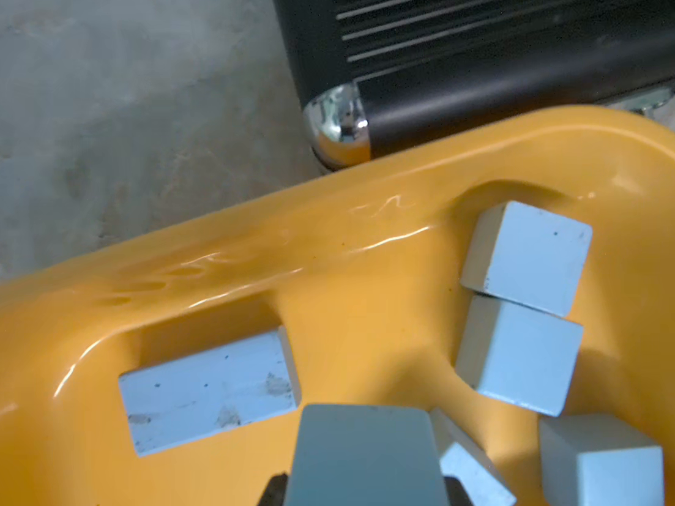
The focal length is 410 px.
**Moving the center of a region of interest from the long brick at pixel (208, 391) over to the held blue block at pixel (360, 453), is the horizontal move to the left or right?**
right

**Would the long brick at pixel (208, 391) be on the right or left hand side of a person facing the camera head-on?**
right

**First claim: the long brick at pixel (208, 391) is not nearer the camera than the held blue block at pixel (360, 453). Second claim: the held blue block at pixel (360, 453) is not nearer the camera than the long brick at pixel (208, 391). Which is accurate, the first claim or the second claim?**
the first claim

